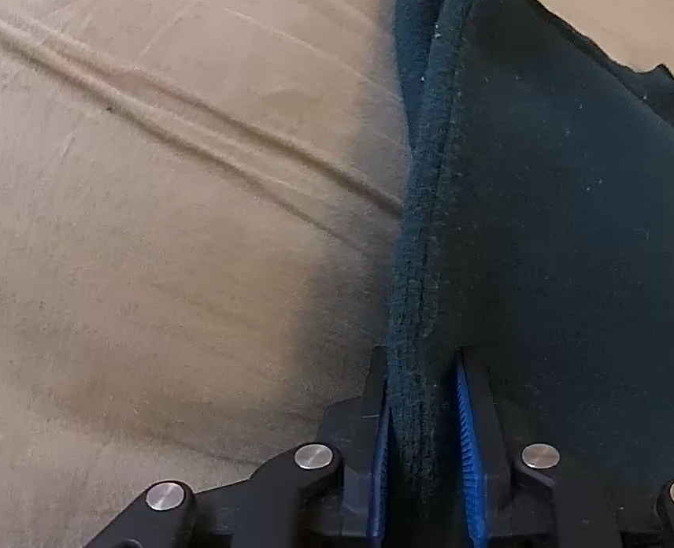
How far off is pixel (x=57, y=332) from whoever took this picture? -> Roughly 0.095 meters.
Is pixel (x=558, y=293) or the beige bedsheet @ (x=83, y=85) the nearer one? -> The beige bedsheet @ (x=83, y=85).
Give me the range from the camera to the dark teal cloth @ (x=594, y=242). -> Roughly 0.160 meters.
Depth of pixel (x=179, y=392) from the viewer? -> Roughly 0.101 meters.
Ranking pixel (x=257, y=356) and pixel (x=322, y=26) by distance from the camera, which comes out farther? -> Pixel (x=322, y=26).
